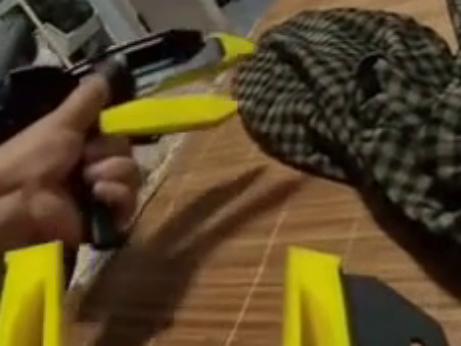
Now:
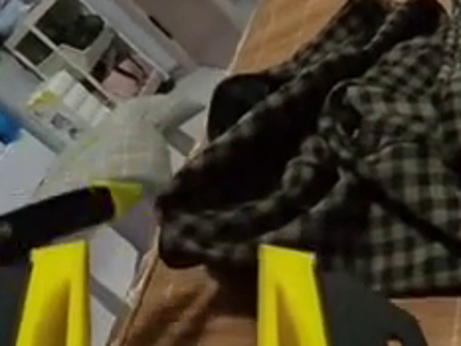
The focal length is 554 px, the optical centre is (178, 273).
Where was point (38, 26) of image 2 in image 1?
[27, 1]
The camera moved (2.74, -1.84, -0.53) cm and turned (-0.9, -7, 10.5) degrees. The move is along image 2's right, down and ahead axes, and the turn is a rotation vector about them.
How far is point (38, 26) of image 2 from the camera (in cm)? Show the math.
Same point in image 1: (27, 1)
Lens distortion: too large to triangulate
Depth ≈ 254.2 cm
